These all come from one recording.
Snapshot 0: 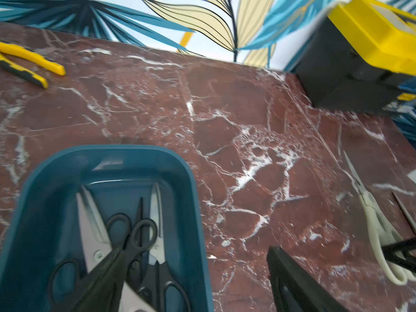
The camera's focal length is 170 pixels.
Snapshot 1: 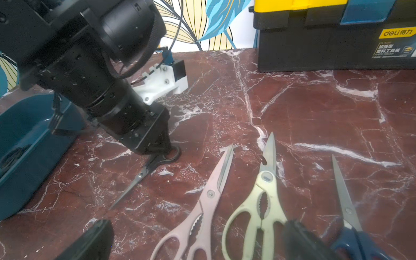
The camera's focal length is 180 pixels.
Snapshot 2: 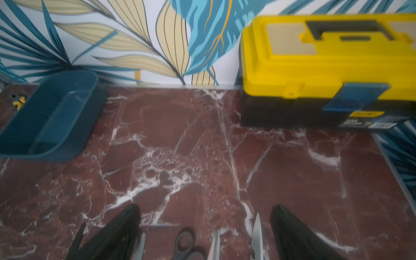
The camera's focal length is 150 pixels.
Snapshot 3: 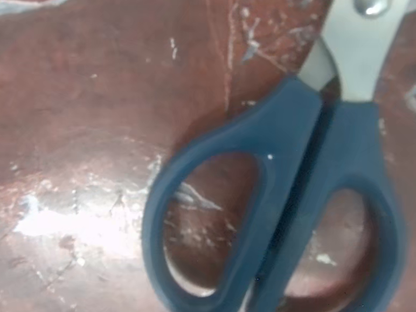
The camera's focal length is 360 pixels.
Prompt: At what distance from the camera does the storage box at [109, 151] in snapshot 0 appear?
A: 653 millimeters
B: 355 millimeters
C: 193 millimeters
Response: C: 193 millimeters

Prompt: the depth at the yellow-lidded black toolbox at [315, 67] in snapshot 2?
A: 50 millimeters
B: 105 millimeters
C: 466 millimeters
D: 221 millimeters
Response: D: 221 millimeters

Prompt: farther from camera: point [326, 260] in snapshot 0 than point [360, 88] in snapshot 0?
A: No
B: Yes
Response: A: No

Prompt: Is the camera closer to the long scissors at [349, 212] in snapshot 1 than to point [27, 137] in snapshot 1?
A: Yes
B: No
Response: A: Yes

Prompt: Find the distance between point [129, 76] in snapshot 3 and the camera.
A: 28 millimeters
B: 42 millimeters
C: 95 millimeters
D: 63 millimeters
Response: C: 95 millimeters

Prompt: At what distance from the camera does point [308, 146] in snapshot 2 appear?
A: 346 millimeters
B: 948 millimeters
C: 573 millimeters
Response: A: 346 millimeters

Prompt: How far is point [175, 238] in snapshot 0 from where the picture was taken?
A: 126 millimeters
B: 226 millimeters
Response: B: 226 millimeters

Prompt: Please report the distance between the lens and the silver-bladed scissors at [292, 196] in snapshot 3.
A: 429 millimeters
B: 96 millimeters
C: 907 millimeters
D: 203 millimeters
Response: B: 96 millimeters

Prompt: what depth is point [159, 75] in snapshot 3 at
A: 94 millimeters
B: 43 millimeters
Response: A: 94 millimeters

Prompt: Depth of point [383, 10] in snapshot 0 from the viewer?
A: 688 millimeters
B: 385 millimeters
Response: B: 385 millimeters

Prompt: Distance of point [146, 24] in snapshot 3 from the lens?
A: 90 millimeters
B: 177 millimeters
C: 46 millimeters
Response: A: 90 millimeters

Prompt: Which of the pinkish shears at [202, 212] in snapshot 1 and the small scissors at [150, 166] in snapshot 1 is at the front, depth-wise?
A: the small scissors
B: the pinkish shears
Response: B: the pinkish shears

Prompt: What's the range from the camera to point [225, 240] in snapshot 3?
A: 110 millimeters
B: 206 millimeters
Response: A: 110 millimeters

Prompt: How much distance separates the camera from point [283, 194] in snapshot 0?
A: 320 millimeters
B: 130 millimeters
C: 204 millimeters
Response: A: 320 millimeters

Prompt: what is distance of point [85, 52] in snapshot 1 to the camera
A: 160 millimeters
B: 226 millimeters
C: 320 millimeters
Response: A: 160 millimeters

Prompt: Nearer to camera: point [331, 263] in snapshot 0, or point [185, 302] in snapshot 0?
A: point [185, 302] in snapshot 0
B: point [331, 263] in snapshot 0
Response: A: point [185, 302] in snapshot 0

